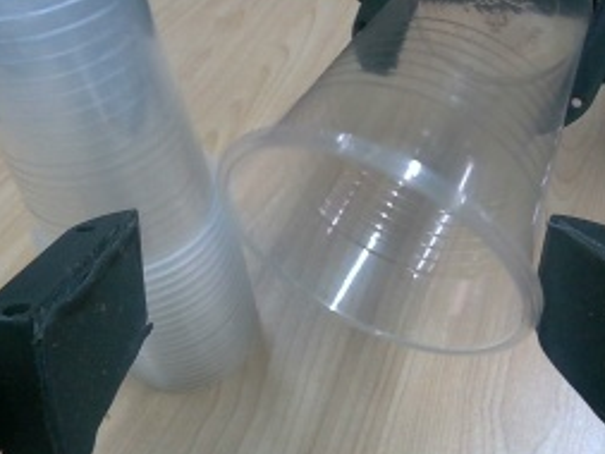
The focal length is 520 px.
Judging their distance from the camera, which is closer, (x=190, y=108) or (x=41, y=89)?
(x=41, y=89)

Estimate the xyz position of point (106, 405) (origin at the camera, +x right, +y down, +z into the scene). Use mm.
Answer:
(-31, 28, 81)

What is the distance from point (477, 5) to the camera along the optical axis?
96mm

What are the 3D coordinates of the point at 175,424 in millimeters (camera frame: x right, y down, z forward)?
(-56, 87, 227)

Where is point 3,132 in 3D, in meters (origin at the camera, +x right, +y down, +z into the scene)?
(-0.081, -0.026, 0.139)

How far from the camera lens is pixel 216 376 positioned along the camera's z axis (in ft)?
0.765

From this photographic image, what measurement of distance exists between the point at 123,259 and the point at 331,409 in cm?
16.2

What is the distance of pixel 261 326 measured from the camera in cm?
25.7

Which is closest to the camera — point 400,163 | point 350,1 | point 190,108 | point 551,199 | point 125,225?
point 400,163

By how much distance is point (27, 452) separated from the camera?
6.8 centimetres

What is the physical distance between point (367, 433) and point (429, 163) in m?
0.178

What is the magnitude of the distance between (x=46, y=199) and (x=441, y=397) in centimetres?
17.6

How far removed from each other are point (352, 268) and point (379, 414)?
0.114 m

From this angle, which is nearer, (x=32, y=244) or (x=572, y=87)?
(x=572, y=87)

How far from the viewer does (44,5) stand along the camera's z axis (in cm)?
11.2

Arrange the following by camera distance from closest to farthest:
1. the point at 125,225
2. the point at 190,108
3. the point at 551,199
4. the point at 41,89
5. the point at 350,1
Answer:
the point at 125,225 → the point at 41,89 → the point at 551,199 → the point at 190,108 → the point at 350,1

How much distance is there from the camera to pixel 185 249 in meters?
0.176

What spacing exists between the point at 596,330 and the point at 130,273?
7.8 cm

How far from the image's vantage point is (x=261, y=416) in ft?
0.743

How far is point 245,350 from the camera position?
9.53 inches

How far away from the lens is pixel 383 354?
242 millimetres

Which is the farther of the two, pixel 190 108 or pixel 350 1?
pixel 350 1

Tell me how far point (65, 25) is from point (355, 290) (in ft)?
0.309
